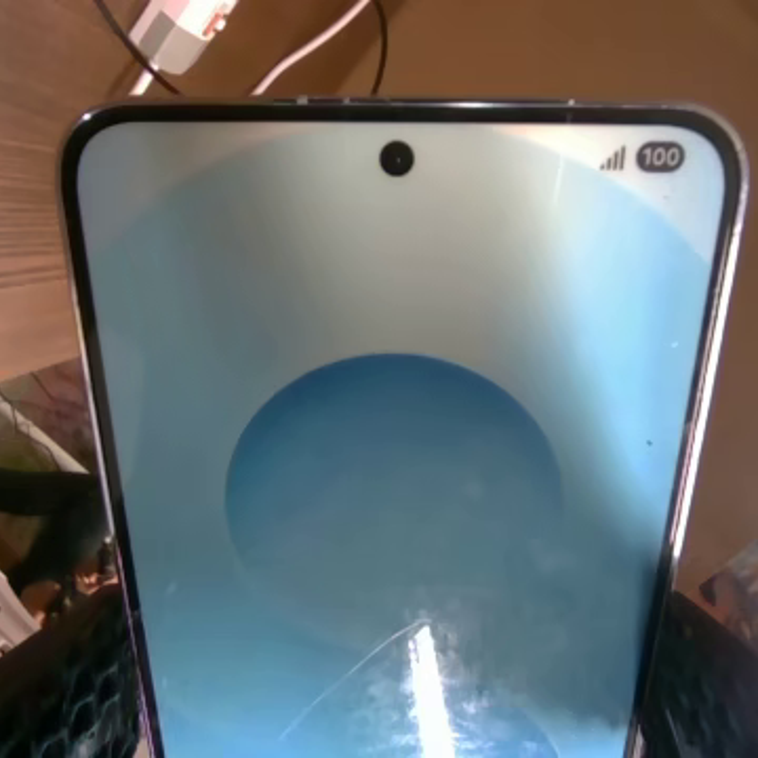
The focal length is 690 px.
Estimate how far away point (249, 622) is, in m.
0.087
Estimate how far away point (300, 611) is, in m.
0.087
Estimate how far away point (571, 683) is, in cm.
8.9
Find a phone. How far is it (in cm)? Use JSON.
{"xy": [403, 285], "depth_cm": 7.3}
